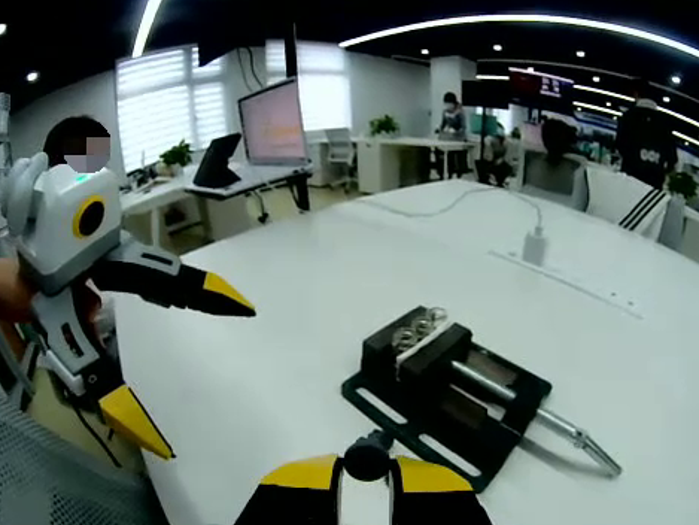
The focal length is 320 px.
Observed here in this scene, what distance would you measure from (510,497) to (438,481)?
15.1 centimetres

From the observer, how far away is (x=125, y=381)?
274mm

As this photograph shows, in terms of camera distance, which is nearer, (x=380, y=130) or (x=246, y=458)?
(x=246, y=458)

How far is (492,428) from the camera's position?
186 mm

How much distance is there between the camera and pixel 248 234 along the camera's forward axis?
26.60 inches

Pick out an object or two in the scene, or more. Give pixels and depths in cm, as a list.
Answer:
- small black rubber stopper (367, 446): 10.7 cm
- dark metal vise (449, 376): 23.4 cm

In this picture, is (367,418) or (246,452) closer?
(246,452)

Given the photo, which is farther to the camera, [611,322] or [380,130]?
[380,130]

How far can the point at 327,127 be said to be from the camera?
4923mm

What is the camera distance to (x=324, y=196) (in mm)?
4254

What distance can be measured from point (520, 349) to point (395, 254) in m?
0.28

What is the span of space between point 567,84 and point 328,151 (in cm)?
338.0

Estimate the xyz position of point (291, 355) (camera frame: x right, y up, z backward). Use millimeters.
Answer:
(-60, -94, -309)

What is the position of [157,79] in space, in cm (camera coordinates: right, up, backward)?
(-272.4, 273.6, -337.1)

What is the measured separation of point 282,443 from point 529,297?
0.36 m

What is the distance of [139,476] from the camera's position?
0.17 metres

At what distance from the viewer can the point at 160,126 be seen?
143.28 inches

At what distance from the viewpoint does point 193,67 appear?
3626 mm
